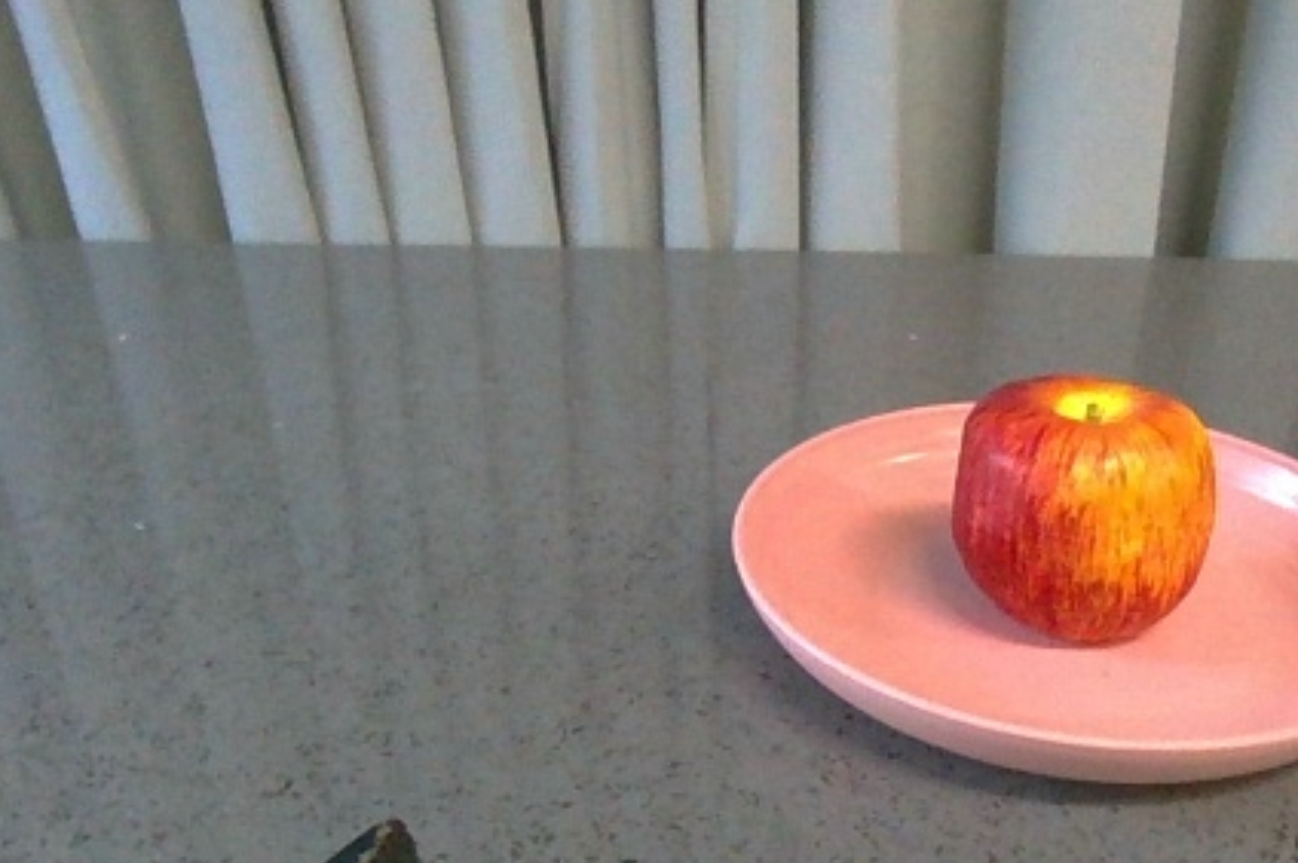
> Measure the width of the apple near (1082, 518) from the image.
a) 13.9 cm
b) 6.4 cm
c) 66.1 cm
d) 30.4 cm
b) 6.4 cm
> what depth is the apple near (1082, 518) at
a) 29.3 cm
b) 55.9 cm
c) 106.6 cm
a) 29.3 cm
